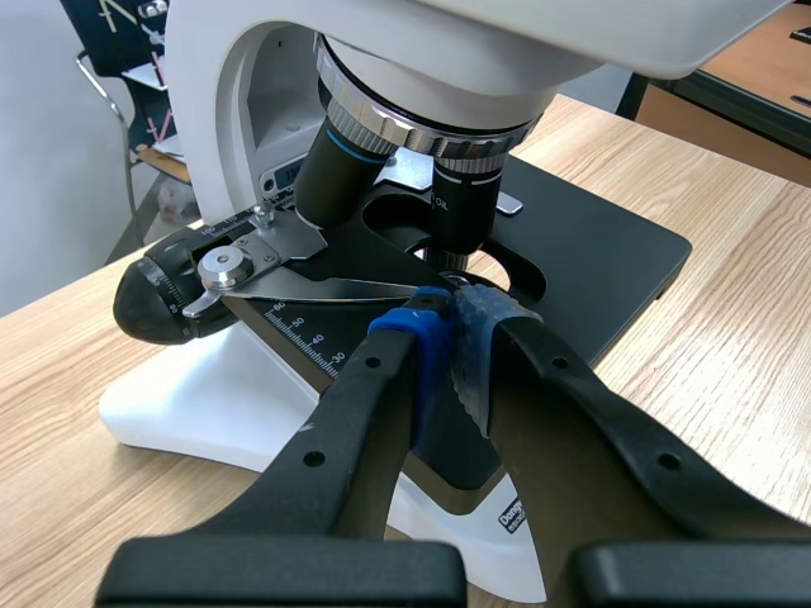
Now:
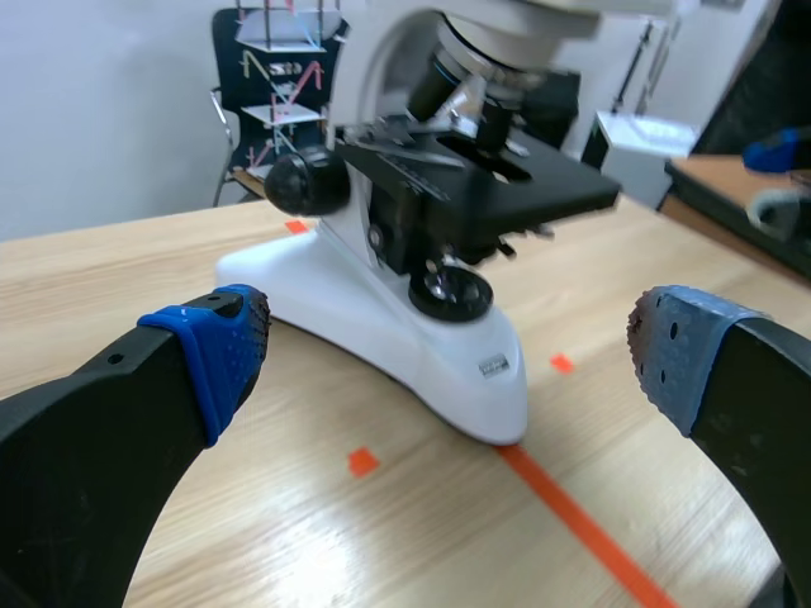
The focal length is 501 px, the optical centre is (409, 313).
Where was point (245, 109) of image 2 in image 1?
[126, 74]
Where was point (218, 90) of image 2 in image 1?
[85, 55]
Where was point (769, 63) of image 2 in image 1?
out of view
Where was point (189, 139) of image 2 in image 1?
[74, 122]
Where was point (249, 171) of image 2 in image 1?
[155, 148]
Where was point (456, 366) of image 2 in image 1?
[466, 529]
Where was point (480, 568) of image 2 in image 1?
out of view
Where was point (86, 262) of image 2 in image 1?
out of view
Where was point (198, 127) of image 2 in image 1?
[79, 103]
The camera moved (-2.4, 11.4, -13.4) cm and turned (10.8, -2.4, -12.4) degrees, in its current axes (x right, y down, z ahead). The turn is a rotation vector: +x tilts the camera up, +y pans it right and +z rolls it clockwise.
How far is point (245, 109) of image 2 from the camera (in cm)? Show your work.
Same point in image 1: (126, 74)
Lens distortion: small
Corrected for the turn = (126, 74) rotated by (-10.8, 2.4, 12.4) degrees = (215, 138)
Parallax in x = 215 - 245 = -30 px
Pixels from centre = 215 - 409 = -194 px
Depth = (focal length * move right - pixels from centre * move ahead) / parallax = (501 * (-2.4) - (-194) * (-13.4)) / (-30) = (-1202.4 - 2599.6) / (-30) = -3802 / (-30) = 126.7 cm
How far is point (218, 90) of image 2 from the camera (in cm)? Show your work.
Same point in image 1: (85, 55)
Lens distortion: small
Corrected for the turn = (85, 55) rotated by (-10.8, 2.4, 12.4) degrees = (185, 116)
Parallax in x = 185 - 218 = -33 px
Pixels from centre = 185 - 409 = -224 px
Depth = (focal length * move right - pixels from centre * move ahead) / parallax = (501 * (-2.4) - (-224) * (-13.4)) / (-33) = (-1202.4 - 3001.6) / (-33) = -4204 / (-33) = 127.4 cm
